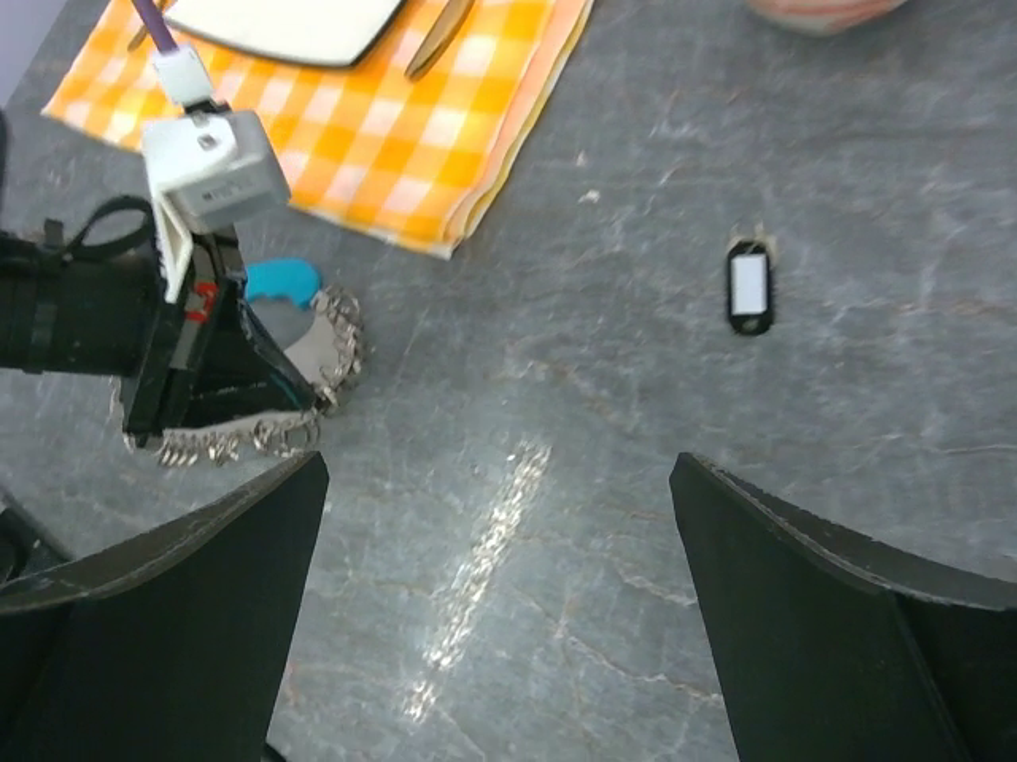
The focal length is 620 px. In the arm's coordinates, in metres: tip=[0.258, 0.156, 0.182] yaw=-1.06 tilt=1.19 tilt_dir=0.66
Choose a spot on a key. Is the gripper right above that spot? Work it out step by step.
Key: pixel (747, 288)
Spot straight below the gripper: (622, 520)
Gap right in the picture ≈ 0.070 m
Gap up in the picture ≈ 0.108 m
Picture right, in the arm's axes = (cos(yaw), sin(yaw)) = (cos(-1.06), sin(-1.06)) = (0.489, -0.872)
Picture up, in the arm's axes = (-sin(yaw), cos(yaw)) = (0.872, 0.489)
Move = gap right × picture right + gap up × picture up = 0.070 × (0.489, -0.872) + 0.108 × (0.872, 0.489) = (0.128, -0.008) m
Goal = tip + move = (0.258, 0.156) + (0.128, -0.008) = (0.386, 0.148) m
Distance to move = √(0.128² + (-0.008)²) = 0.128 m
Lined up (within 0.02 m)? 0.128 ≥ 0.02, so no
